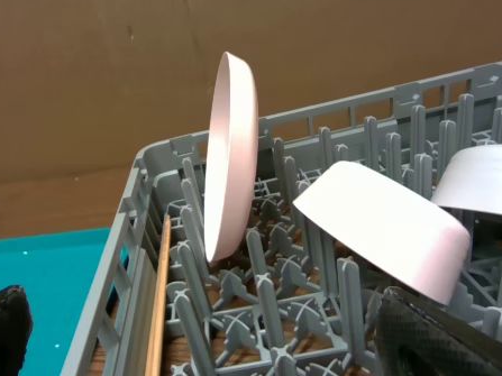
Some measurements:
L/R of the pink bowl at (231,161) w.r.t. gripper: right
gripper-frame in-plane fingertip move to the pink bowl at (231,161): 1.9 cm right, 2.2 cm down
